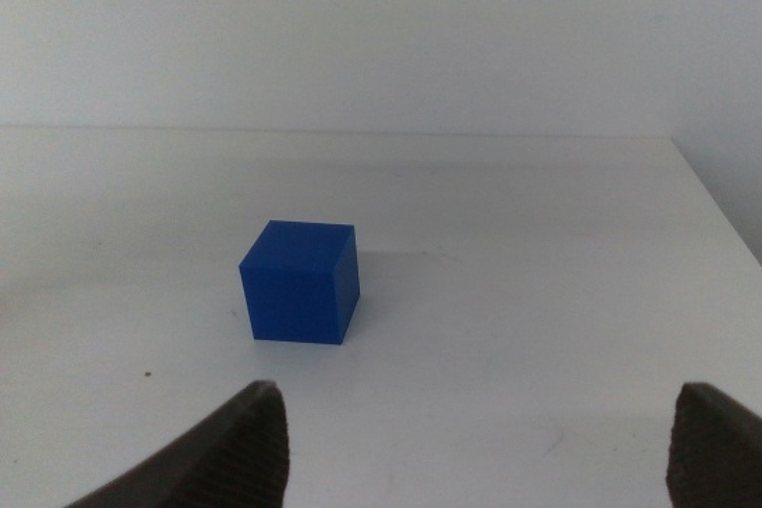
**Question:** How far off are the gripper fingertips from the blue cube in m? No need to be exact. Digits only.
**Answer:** 0.24

